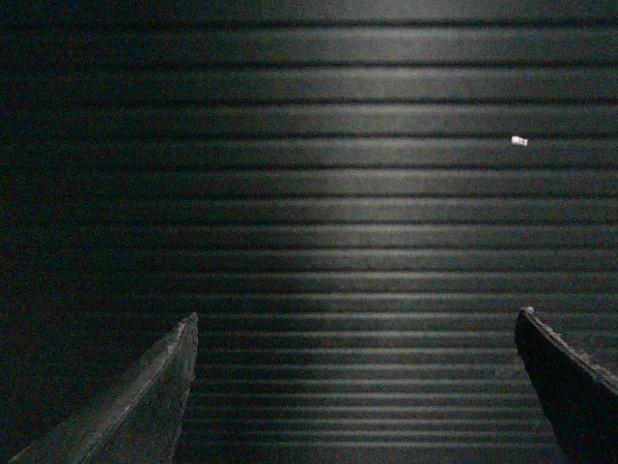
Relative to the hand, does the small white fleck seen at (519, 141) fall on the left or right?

My answer: right.

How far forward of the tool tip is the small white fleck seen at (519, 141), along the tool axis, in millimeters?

Roughly 198 mm.

